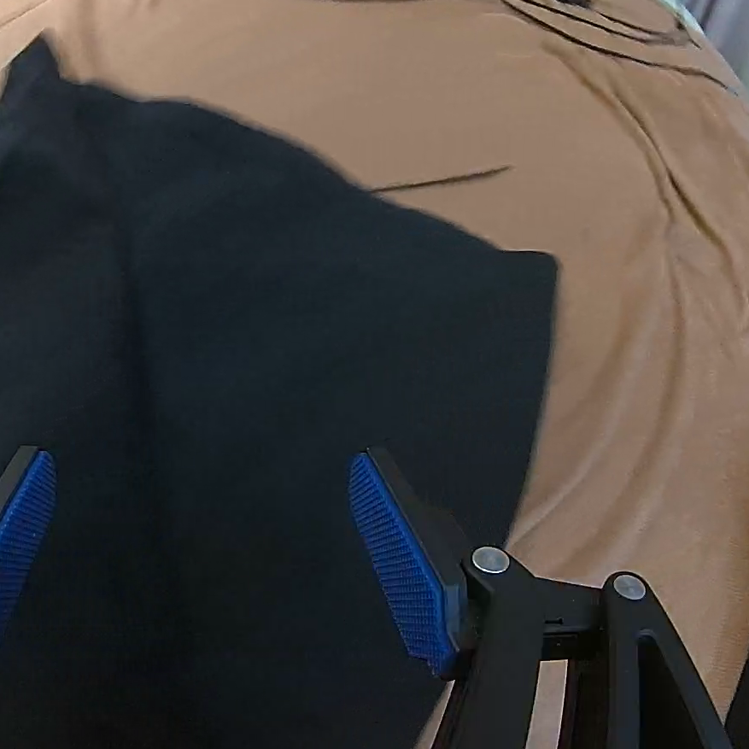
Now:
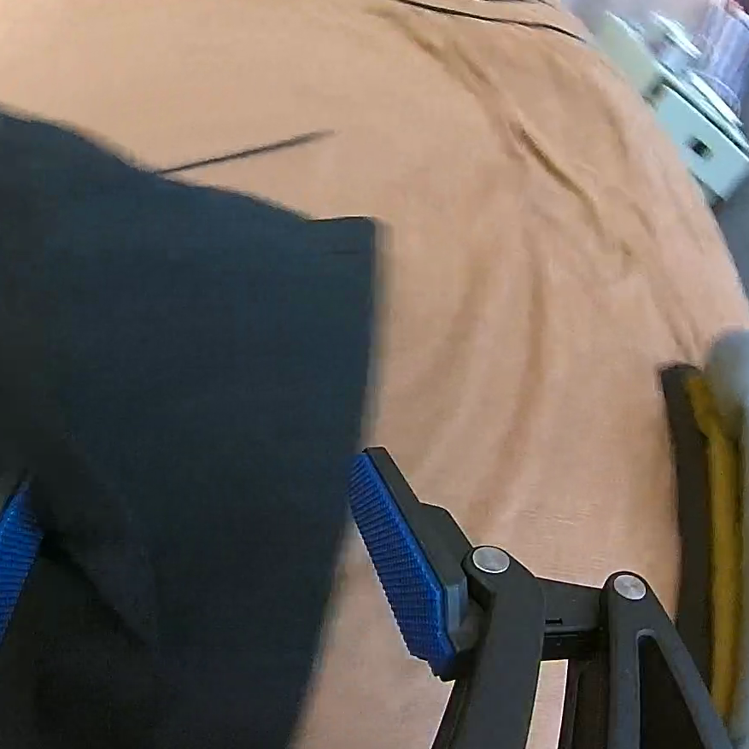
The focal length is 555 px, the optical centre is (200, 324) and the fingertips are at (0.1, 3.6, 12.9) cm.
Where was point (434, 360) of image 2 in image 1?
[585, 396]
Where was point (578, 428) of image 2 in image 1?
[697, 470]
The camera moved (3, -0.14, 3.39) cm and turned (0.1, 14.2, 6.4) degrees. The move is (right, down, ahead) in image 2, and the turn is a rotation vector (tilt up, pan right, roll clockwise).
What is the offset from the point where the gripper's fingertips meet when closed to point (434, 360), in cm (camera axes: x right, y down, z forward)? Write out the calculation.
Same point in image 1: (585, 396)
Lens distortion: too large to triangulate
Estimated depth ≈ 27.1 cm
Right of the camera ≈ 12.2 cm
Down from the camera ≈ 1.9 cm
Offset = (right, down, depth) − fingertips = (12.2, 1.9, 27.1) − (0.1, 3.6, 12.9) = (12.1, -1.7, 14.2) cm
Would closing now pinch that exact spot? no
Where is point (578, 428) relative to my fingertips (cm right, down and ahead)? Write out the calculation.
Same point in image 1: (697, 470)
Lens distortion: too large to triangulate
Estimated depth ≈ 26.1 cm
Right of the camera ≈ 21.8 cm
Down from the camera ≈ 6.0 cm
Offset = (right, down, depth) − fingertips = (21.8, 6.0, 26.1) − (0.1, 3.6, 12.9) = (21.7, 2.4, 13.2) cm
Would closing now pinch that exact spot? no
